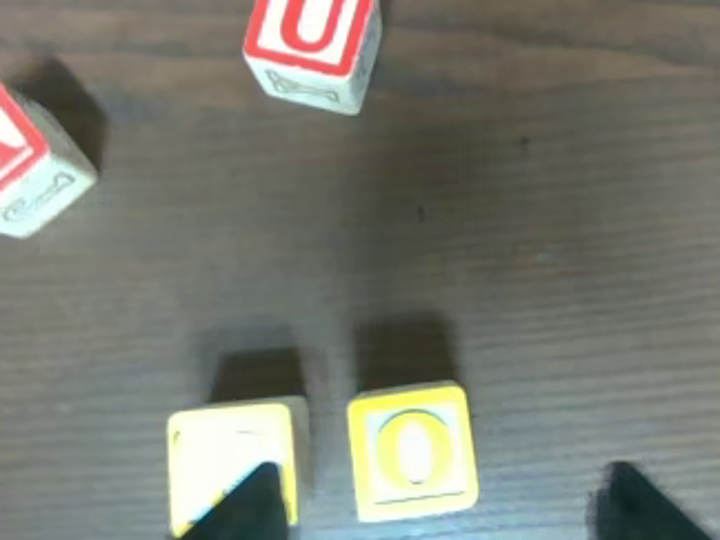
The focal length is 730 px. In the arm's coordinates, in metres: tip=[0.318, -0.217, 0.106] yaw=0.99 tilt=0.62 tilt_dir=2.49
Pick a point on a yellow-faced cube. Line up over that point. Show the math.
Yellow-faced cube: pixel (410, 423)
Spot straight below the gripper: (414, 442)
Offset right in the image ≈ -0.001 m
Offset up in the image ≈ 0.004 m
Image right, in the arm's axes = (cos(yaw), sin(yaw)) = (cos(0.99), sin(0.99)) = (0.549, 0.836)
Image up, in the arm's axes = (-sin(yaw), cos(yaw)) = (-0.836, 0.549)
Move = offset right × image right + offset up × image up = -0.001 × (0.549, 0.836) + 0.004 × (-0.836, 0.549) = (-0.004, 0.001) m
Goal = tip + move = (0.318, -0.217) + (-0.004, 0.001) = (0.314, -0.216) m
Length of the move = √((-0.004)² + 0.001²) = 0.004 m
Lined up to begin with (within 0.02 m)? 0.004 < 0.02, so yes
